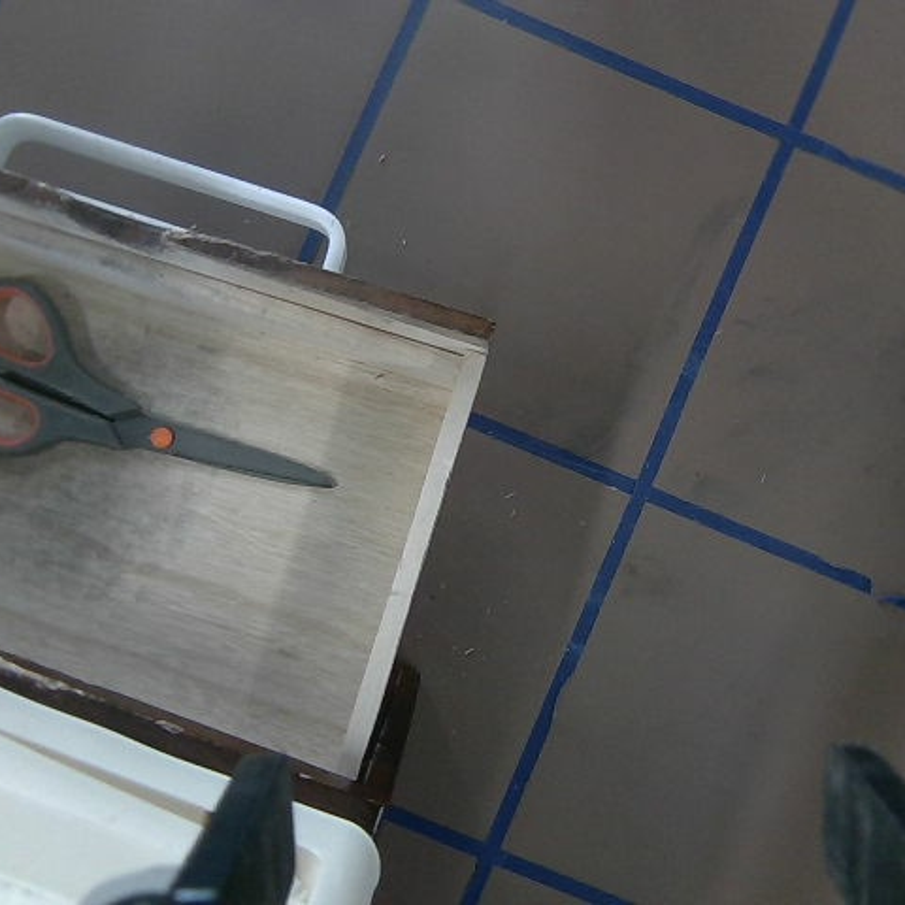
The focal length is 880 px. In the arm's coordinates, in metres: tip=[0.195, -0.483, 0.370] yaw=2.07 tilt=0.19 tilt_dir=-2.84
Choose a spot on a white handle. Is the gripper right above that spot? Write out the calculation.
White handle: at (12, 131)
Going straight down, the gripper lands at: (491, 598)
Gap right in the picture ≈ -0.212 m
Gap up in the picture ≈ 0.221 m
Picture right, in the arm's axes = (cos(yaw), sin(yaw)) = (cos(2.07), sin(2.07)) = (-0.479, 0.878)
Picture up, in the arm's axes = (-sin(yaw), cos(yaw)) = (-0.878, -0.479)
Move = gap right · picture right + gap up · picture up = -0.212 · (-0.479, 0.878) + 0.221 · (-0.878, -0.479) = (-0.092, -0.292) m
New position = tip + move = (0.195, -0.483) + (-0.092, -0.292) = (0.103, -0.775) m
Distance to move = √((-0.092)² + (-0.292)²) = 0.306 m
Lined up (within 0.02 m)? 0.306 ≥ 0.02, so no
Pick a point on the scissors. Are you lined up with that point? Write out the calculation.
Scissors: at (32, 400)
Going straight down, the gripper lands at: (491, 598)
Gap right in the picture ≈ -0.212 m
Gap up in the picture ≈ 0.106 m
Picture right, in the arm's axes = (cos(yaw), sin(yaw)) = (cos(2.07), sin(2.07)) = (-0.479, 0.878)
Picture up, in the arm's axes = (-sin(yaw), cos(yaw)) = (-0.878, -0.479)
Move = gap right · picture right + gap up · picture up = -0.212 · (-0.479, 0.878) + 0.106 · (-0.878, -0.479) = (0.008, -0.237) m
New position = tip + move = (0.195, -0.483) + (0.008, -0.237) = (0.203, -0.720) m
Distance to move = √(0.008² + (-0.237)²) = 0.237 m
Lined up (within 0.02 m)? 0.237 ≥ 0.02, so no
